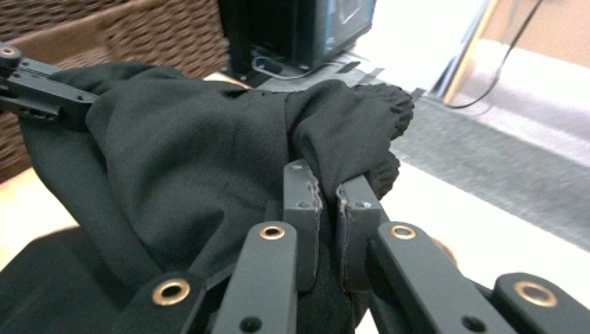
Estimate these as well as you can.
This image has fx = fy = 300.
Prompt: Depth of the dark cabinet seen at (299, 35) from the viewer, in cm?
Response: The camera is 145 centimeters from the dark cabinet seen at (299, 35).

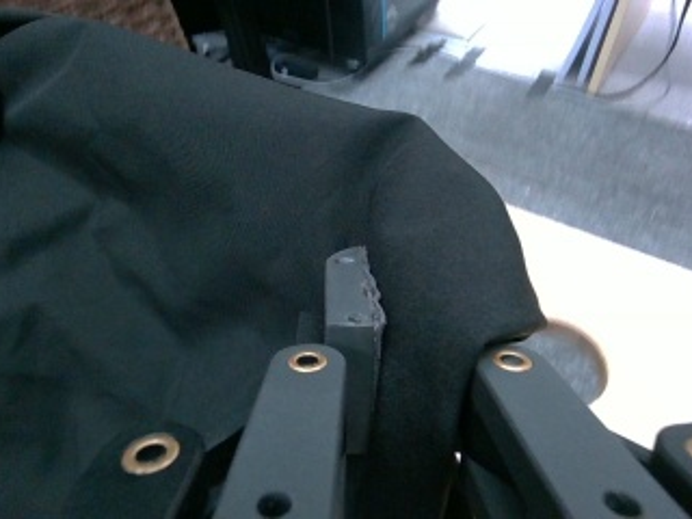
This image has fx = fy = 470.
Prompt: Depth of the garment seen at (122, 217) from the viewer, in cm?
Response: The camera is 17 centimeters from the garment seen at (122, 217).

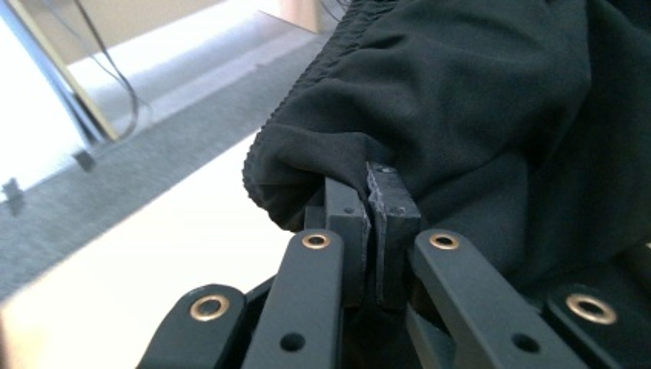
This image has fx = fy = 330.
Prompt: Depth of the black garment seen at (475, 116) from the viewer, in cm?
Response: The camera is 12 centimeters from the black garment seen at (475, 116).

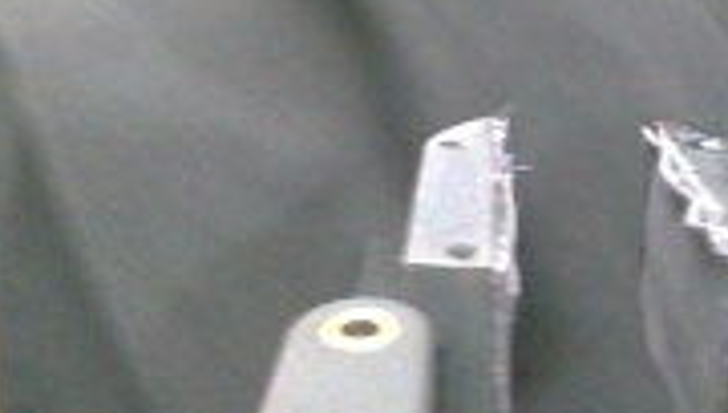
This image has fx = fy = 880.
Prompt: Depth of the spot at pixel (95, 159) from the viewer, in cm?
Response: The camera is 17 centimeters from the spot at pixel (95, 159).

